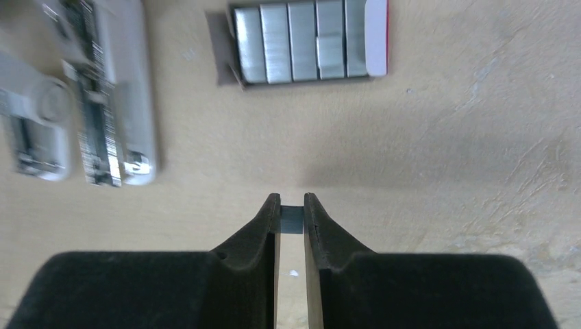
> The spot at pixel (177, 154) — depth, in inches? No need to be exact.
about 7 inches
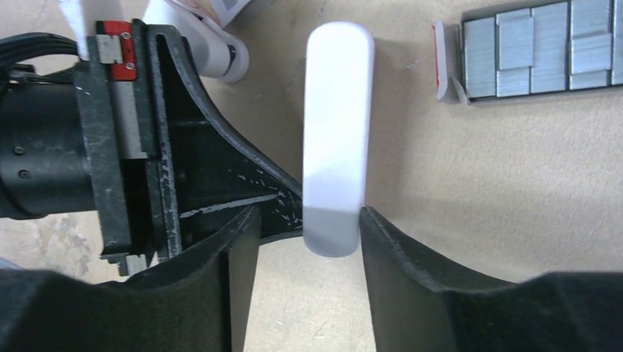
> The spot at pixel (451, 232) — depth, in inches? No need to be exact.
about 7 inches
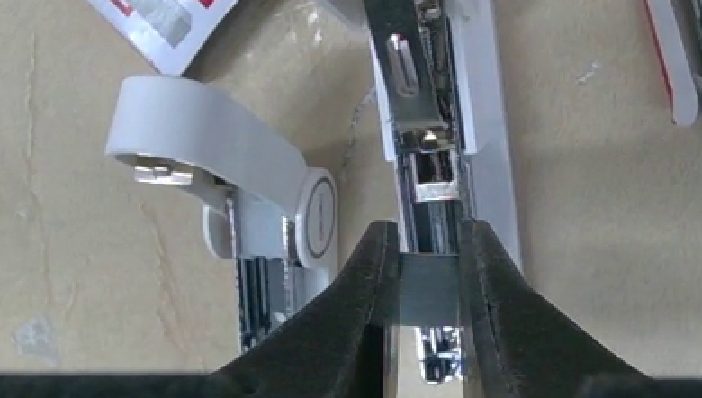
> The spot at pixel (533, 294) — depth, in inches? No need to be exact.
about 4 inches
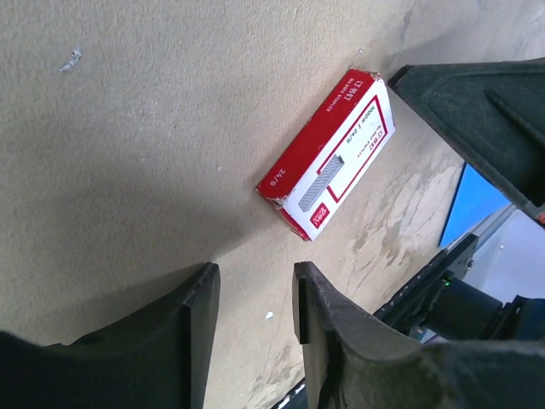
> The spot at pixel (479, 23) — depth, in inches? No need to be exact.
about 9 inches
